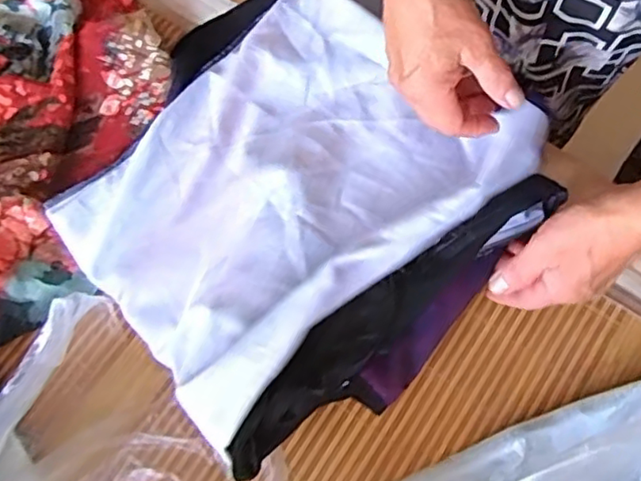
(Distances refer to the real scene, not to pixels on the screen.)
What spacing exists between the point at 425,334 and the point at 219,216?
0.584 ft

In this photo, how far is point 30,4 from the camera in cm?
55.3

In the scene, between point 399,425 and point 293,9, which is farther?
point 293,9

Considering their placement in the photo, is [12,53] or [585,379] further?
[12,53]

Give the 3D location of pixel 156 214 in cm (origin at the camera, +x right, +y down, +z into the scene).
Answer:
(-12.4, -2.1, 48.3)

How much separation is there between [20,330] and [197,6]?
1.027 ft

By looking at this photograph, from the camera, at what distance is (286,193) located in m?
0.46

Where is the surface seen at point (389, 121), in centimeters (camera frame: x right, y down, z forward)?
(5.6, -9.6, 48.7)

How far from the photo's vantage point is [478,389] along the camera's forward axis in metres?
0.46

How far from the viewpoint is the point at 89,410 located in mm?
481

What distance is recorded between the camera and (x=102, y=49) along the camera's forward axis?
1.748 feet

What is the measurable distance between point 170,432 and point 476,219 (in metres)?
0.27

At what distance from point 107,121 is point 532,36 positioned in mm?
357

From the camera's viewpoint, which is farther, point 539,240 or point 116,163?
point 116,163

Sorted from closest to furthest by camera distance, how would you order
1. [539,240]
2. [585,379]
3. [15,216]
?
[539,240] → [585,379] → [15,216]

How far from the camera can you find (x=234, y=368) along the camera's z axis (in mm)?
412

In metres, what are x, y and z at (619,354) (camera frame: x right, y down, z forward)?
(0.222, 0.084, 0.449)

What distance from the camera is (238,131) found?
19.58 inches

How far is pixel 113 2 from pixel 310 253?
1.038ft

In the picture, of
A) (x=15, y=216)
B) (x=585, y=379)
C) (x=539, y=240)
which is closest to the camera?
(x=539, y=240)

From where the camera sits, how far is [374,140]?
19.15 inches

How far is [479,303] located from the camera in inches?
18.50

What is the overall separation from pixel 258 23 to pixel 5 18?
9.04 inches
